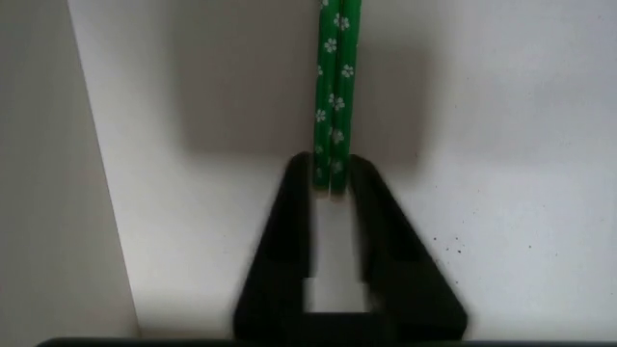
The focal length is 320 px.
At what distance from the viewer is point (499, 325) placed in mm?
174

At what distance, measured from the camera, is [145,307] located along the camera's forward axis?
0.576 feet

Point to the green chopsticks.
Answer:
[334, 87]

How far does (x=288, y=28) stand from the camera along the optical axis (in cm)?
11.9

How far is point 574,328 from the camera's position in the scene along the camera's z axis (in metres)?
0.174

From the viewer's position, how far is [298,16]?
0.119 m
